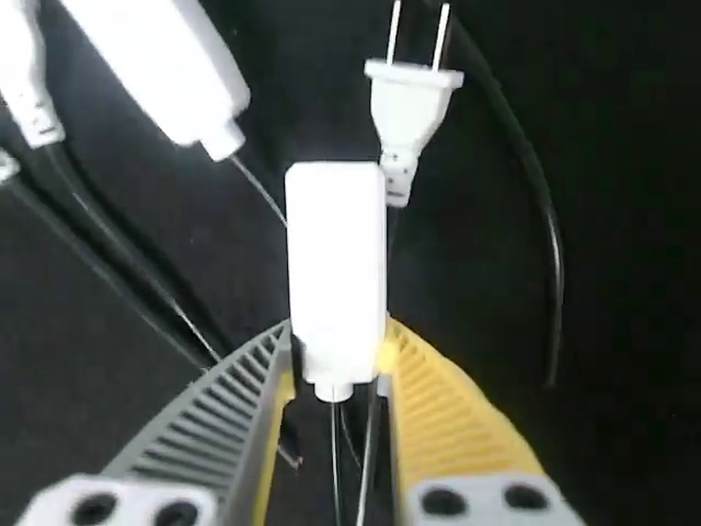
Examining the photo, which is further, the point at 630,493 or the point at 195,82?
the point at 630,493

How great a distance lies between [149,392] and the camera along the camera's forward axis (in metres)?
0.17

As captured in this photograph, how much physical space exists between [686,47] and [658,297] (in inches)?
2.80

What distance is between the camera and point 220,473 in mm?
80

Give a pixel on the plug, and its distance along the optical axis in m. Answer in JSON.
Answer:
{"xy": [414, 94], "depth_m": 0.121}

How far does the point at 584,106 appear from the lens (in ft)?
0.44

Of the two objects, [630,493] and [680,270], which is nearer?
[680,270]

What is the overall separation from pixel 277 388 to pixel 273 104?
0.07m

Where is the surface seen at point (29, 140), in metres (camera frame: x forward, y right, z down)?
(0.140, -0.087, -0.032)

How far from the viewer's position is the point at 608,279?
150mm

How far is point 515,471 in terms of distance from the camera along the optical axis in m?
0.08

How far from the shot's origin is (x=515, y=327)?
0.16 meters

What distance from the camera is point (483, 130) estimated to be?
0.445 feet

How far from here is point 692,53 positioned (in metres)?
0.13

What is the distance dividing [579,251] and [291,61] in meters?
0.10

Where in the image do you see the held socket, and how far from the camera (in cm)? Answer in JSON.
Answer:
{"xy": [336, 258], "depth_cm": 11.2}

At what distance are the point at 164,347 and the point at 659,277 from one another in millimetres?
155

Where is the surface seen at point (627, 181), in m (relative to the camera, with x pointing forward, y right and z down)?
(0.140, 0.081, -0.021)
